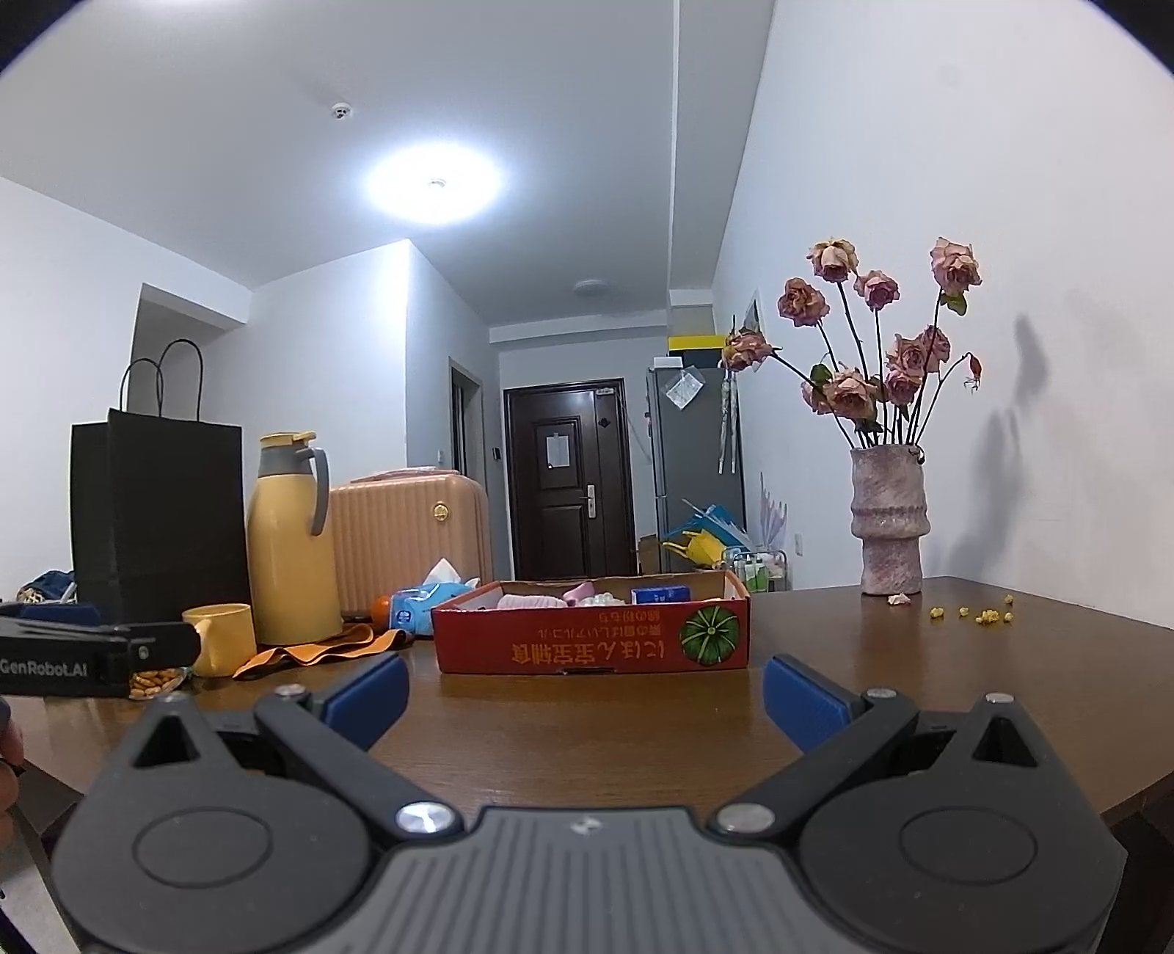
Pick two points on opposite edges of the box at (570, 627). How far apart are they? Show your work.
Actual size ~ 32.1 cm
Edge pixels: (435, 635), (748, 618)
Size in the image = sqrt((748 - 435)**2 + (635 - 618)**2) = 313 px
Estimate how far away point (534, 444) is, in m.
5.158
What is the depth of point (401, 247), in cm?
300.2
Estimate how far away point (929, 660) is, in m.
0.444
